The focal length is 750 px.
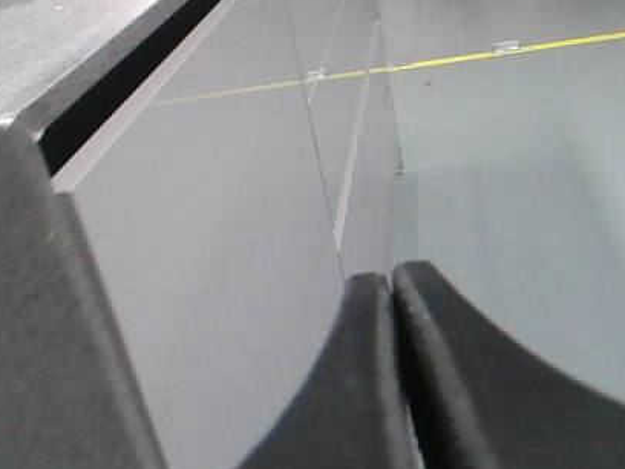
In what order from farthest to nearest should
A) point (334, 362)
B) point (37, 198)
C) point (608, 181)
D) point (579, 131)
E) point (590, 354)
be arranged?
point (579, 131) → point (608, 181) → point (590, 354) → point (37, 198) → point (334, 362)

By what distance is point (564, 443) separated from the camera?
6.4 cm

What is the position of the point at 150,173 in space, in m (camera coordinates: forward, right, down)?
(0.448, -0.096, -0.036)

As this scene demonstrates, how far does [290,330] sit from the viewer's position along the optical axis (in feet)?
2.432

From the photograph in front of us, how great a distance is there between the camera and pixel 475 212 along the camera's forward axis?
1.891 meters

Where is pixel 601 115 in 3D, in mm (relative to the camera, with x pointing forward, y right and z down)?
(2213, 858, -352)

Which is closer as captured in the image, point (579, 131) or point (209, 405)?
point (209, 405)

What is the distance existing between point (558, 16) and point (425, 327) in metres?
3.326

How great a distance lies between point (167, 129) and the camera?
0.481 meters

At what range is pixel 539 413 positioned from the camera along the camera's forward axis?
7.1 centimetres

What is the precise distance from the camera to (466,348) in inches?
3.38

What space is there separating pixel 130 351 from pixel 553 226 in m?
1.526

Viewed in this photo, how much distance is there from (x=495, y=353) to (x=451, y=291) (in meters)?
0.017

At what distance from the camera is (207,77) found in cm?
57.7

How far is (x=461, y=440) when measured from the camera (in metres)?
0.076

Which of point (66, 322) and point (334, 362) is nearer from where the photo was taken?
point (334, 362)

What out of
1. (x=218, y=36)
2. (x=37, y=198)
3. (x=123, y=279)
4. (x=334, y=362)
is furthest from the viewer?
(x=218, y=36)

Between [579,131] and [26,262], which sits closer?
[26,262]

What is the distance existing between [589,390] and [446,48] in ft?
10.215

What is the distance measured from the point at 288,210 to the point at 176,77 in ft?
0.954

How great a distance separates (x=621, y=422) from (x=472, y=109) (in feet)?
8.109

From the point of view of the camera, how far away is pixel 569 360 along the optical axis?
139.1cm

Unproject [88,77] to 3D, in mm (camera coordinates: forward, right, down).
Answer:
(384, -115, -80)
